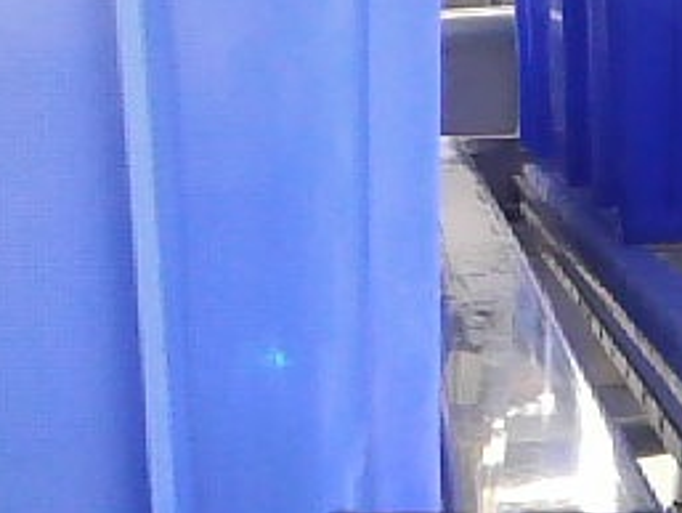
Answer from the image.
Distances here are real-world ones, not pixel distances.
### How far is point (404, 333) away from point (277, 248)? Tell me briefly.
Best guess: 3.2 cm.

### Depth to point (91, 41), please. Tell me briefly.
About 18.4 cm from the camera.

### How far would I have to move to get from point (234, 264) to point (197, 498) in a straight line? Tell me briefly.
roughly 3.8 cm

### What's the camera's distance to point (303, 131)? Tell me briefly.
About 18.9 cm.

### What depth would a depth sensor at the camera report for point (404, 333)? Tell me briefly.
Maybe 21.5 cm.

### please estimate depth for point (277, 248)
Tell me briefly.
19.4 cm from the camera.

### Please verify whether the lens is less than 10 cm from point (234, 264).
no

